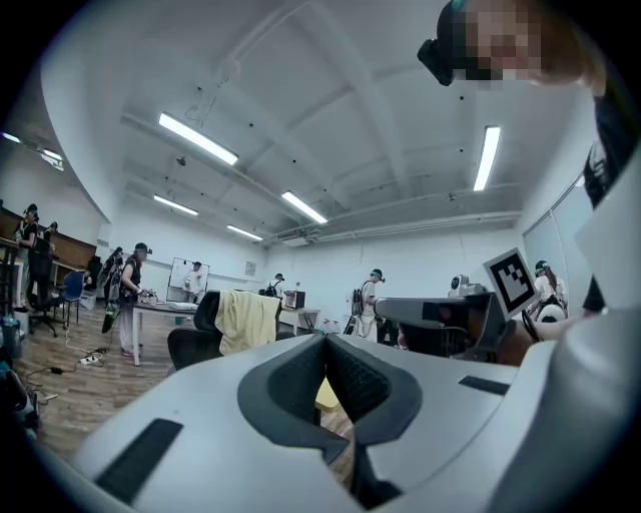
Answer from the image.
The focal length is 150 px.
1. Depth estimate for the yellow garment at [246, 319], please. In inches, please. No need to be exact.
17
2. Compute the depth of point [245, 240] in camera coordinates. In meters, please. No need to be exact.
5.76
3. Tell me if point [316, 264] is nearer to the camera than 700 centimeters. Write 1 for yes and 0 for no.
1
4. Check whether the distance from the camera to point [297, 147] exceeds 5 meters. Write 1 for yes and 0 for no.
0
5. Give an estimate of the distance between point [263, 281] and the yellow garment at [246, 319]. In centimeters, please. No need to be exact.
634
